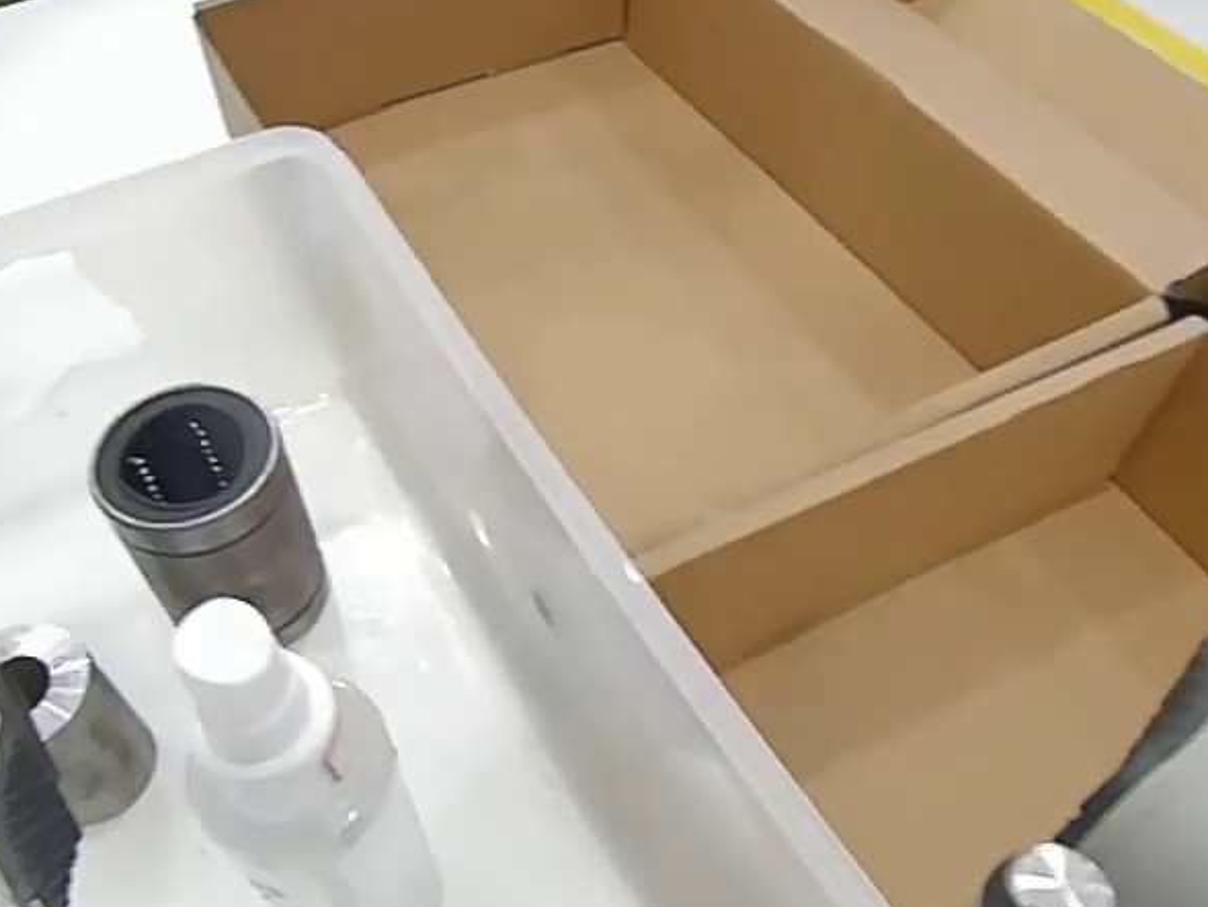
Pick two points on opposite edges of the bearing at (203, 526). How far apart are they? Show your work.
True size ~ 4.6 cm
Edges: (130, 553), (299, 491)
Size in the image = sqrt((299 - 130)**2 + (553 - 491)**2) = 180 px
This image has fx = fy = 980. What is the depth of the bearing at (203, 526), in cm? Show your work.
Distance = focal length * true size / size in the image = 980 * 4.6 / 180 = 25.0 cm
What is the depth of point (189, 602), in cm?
27.8
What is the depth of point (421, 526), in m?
0.331
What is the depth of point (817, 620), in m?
0.303
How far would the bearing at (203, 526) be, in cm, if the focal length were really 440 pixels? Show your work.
Distance = focal length * true size / size in the image = 440 * 4.6 / 180 = 11.2 cm
